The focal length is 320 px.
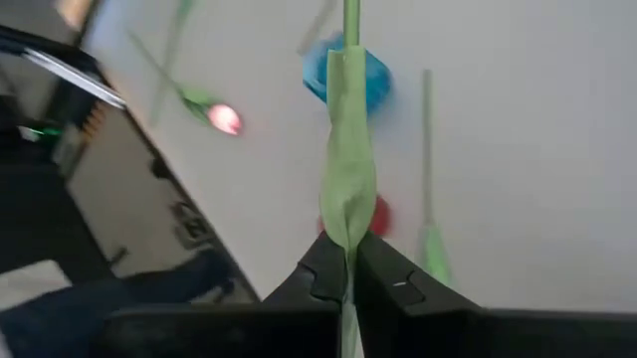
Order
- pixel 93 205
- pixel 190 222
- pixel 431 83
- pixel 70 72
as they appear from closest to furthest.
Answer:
pixel 431 83 < pixel 190 222 < pixel 70 72 < pixel 93 205

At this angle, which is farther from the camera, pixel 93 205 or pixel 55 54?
pixel 93 205

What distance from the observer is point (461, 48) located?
0.354 m

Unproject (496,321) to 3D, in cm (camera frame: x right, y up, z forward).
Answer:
(1.9, -1.5, 3.5)

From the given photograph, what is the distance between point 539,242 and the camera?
1.092 feet

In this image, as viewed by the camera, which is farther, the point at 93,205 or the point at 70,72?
the point at 93,205

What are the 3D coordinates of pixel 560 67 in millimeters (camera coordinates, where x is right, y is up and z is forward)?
(240, 114, 316)

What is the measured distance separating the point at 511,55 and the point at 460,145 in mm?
105

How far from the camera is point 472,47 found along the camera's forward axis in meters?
0.349

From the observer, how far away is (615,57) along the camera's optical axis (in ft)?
0.977

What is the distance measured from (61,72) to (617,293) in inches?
34.19

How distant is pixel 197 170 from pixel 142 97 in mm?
188

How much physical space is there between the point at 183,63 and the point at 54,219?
7.007 feet

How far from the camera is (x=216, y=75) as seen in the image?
505mm

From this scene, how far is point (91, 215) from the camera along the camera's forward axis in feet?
6.890

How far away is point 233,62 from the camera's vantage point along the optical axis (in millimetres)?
490

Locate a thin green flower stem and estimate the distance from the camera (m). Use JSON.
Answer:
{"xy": [347, 170], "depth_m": 0.090}

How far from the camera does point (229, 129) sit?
0.474m
